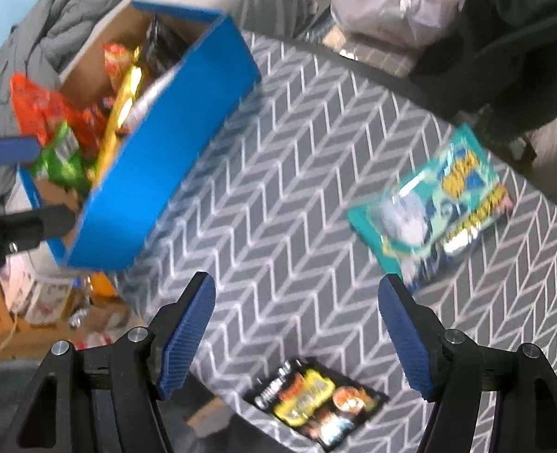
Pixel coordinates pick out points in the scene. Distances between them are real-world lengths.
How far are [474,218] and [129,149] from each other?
1.043 ft

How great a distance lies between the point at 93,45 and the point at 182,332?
0.417 metres

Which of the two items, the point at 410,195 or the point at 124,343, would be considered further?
the point at 410,195

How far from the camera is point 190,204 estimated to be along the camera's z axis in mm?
316

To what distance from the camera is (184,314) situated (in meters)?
0.093

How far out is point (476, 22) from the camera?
1.501 feet

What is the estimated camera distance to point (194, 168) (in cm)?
32.2

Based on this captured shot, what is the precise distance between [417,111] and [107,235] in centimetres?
35.3

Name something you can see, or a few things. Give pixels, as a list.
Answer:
- rumpled grey duvet (76,6)

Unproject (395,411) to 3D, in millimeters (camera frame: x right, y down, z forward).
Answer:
(114, 191, 231)

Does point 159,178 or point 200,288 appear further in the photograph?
point 159,178

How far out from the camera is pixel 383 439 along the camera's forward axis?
226mm

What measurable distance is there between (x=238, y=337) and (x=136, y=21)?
1.478 feet

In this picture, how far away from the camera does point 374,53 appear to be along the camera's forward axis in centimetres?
47.3

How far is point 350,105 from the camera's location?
0.944ft

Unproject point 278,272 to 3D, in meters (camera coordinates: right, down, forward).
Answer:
(0.000, 0.046, 0.282)

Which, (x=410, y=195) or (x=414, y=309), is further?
(x=410, y=195)

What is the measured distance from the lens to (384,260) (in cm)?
25.3
